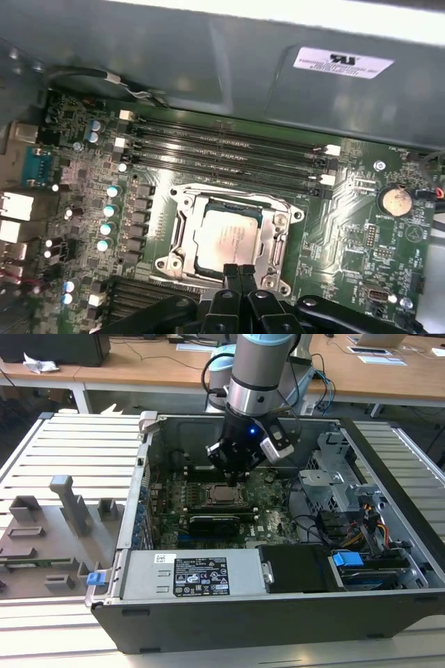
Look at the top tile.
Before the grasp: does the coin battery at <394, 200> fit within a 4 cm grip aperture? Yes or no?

yes

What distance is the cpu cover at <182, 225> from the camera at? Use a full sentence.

In camera coordinates, the cpu cover at <182, 225> has a depth of 20.4 cm.

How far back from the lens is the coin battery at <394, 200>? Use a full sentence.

As far as I can tell, the coin battery at <394, 200> is 19.4 cm from the camera.

